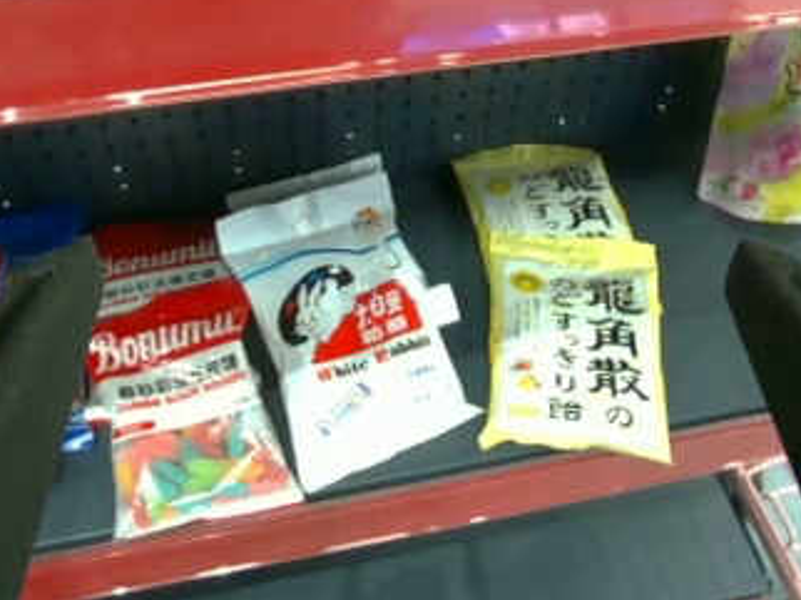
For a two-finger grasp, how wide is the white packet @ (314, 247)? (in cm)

11.8 cm

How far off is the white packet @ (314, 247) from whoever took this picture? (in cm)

62.5 cm

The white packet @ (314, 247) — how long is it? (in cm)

20.7 cm

